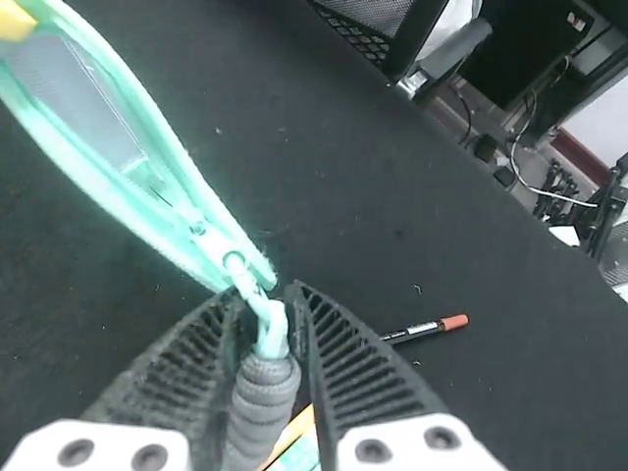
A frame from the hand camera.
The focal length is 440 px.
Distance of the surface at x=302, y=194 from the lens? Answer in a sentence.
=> From the viewpoint of this photo, the surface at x=302, y=194 is 39.0 cm away.
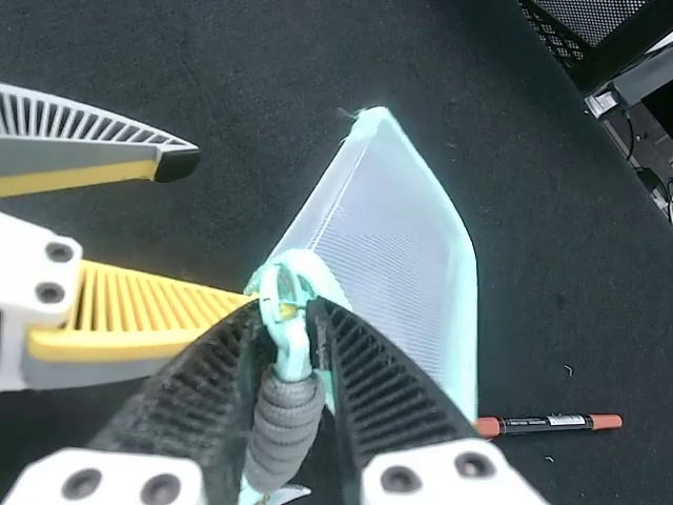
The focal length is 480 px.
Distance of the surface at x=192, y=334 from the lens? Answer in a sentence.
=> From the viewpoint of this photo, the surface at x=192, y=334 is 11.7 cm away.
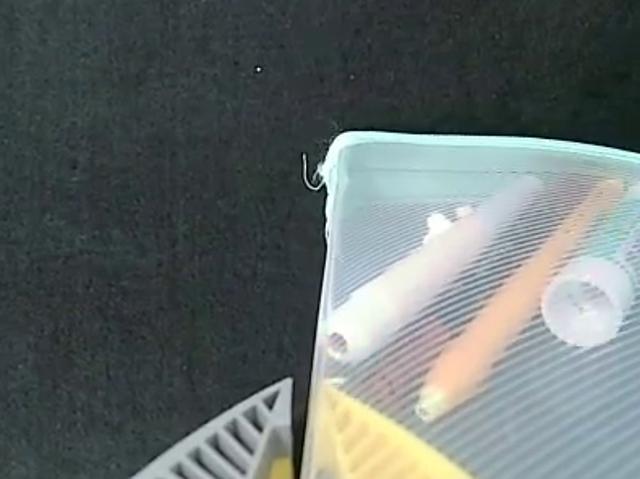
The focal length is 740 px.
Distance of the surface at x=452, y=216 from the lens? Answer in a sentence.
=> From the viewpoint of this photo, the surface at x=452, y=216 is 23.8 cm away.
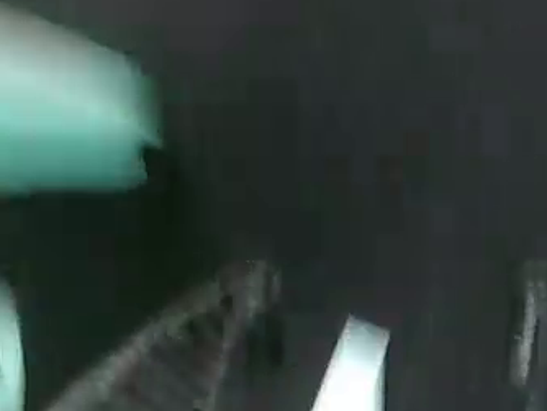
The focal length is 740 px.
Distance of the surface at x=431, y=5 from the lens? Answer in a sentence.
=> From the viewpoint of this photo, the surface at x=431, y=5 is 29.3 cm away.
